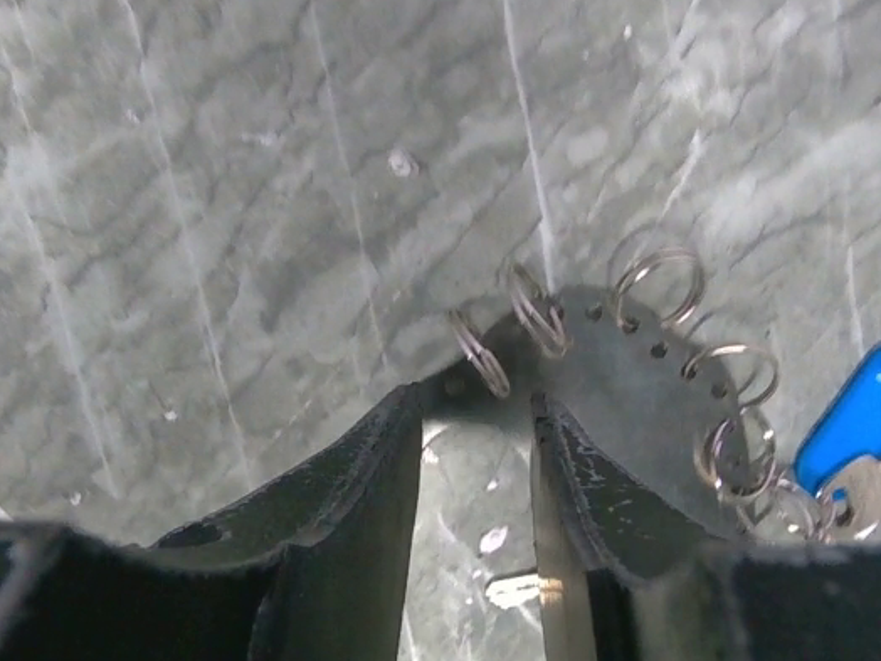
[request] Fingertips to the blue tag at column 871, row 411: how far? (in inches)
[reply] About 4.4 inches from the blue tag at column 871, row 411.
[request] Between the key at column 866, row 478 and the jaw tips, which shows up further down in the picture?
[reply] The key at column 866, row 478 is further down in the picture.
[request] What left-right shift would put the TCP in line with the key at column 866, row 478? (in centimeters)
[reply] Looks like 10.4 centimeters to the right.
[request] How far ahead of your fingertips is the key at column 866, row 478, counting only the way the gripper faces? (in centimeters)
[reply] Roughly 1.0 centimeters ahead of the tips.
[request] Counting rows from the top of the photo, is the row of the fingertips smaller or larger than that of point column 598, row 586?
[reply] The row number is smaller for the fingertips.
